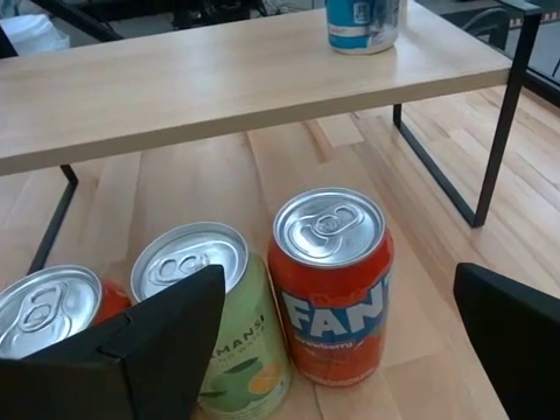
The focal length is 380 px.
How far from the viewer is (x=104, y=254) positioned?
36.6 cm

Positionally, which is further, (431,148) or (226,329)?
(431,148)

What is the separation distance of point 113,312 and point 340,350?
115 millimetres

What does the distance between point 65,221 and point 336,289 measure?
34.7 centimetres

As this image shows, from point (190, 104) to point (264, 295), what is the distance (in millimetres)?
141

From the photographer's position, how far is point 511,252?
0.973 feet

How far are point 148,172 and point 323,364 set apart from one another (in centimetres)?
33.2

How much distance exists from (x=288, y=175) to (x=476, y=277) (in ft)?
1.094

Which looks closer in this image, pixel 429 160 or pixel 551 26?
pixel 429 160

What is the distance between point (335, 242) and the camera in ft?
0.585

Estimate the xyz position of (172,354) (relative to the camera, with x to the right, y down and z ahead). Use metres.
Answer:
(-0.021, 0.029, 0.077)

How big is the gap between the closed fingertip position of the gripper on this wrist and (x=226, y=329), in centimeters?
8.4

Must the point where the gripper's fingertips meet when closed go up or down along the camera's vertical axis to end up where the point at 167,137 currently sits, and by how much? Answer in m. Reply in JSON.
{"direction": "up", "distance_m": 0.064}

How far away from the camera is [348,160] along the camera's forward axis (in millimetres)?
423

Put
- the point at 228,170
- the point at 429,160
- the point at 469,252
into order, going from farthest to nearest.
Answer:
the point at 228,170 → the point at 429,160 → the point at 469,252

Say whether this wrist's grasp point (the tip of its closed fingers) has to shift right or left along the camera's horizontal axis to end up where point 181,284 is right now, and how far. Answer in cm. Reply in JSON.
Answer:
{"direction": "left", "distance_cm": 4.2}

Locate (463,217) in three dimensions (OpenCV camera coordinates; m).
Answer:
(0.168, 0.007, 0.332)

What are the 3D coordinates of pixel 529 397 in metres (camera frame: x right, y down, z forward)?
(0.051, 0.038, 0.072)

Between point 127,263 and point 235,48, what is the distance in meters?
0.212

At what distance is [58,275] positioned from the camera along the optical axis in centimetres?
18.9

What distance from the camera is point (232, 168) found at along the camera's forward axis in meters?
0.441

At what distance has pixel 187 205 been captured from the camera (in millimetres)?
404

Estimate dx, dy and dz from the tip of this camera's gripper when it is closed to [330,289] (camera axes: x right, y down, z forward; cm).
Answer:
(0.4, 1.8, 6.3)

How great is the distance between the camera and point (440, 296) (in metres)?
0.279

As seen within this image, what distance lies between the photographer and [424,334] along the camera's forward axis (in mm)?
259

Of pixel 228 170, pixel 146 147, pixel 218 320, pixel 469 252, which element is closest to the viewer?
pixel 218 320

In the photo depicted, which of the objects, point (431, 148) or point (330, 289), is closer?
point (330, 289)
